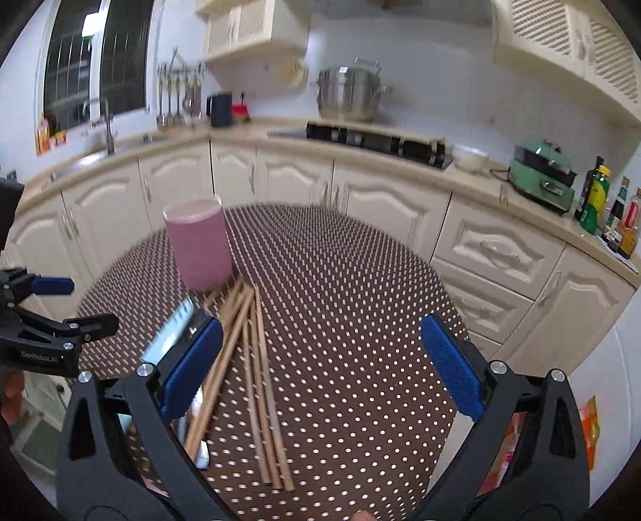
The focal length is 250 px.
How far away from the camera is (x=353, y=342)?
10.23 inches

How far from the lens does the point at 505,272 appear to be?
1.926 feet

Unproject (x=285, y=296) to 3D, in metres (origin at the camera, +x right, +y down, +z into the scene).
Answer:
(-0.047, 0.063, 0.314)

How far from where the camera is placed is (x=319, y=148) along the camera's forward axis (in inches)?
31.42

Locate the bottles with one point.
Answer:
[596,200]

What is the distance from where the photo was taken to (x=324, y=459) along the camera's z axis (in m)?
0.15

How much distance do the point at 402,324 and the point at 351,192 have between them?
593 millimetres

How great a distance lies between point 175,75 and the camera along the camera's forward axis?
3.852 feet

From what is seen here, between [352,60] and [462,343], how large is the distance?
1458 millimetres

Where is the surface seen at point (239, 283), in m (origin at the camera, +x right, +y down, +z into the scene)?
(-0.113, 0.050, 0.326)

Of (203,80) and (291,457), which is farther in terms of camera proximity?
(203,80)

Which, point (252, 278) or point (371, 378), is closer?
point (371, 378)

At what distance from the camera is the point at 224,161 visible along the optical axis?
115.1cm

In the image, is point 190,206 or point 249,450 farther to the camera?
point 190,206

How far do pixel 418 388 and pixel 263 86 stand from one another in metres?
1.90

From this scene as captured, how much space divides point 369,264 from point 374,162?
436 mm

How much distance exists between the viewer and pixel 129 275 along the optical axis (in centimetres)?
31.0

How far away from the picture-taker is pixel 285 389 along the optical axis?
0.21 meters
